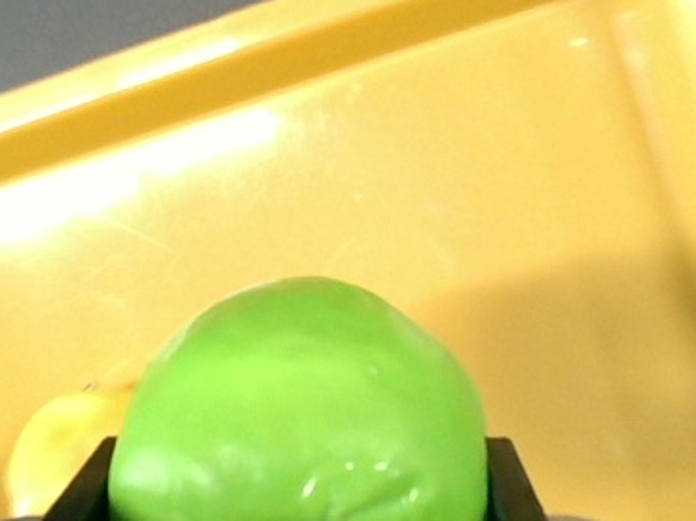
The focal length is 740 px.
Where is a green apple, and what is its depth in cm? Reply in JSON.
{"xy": [298, 472], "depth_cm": 11.5}
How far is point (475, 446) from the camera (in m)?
0.130
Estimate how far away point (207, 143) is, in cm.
26.8
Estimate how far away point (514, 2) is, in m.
0.249
